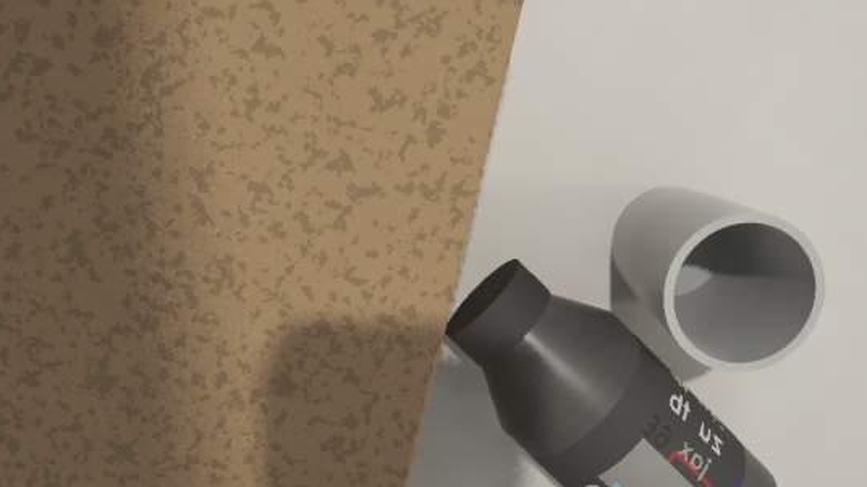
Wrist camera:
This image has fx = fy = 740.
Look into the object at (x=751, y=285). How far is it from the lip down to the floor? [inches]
approximately 2 inches

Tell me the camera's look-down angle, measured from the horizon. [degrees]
approximately 79 deg

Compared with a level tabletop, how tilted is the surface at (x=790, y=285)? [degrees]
approximately 90 deg

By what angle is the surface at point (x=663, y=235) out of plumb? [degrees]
approximately 0 deg

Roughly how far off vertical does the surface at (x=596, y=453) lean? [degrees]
approximately 77 deg

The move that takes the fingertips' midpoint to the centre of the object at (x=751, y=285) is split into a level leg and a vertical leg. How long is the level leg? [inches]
approximately 3 inches

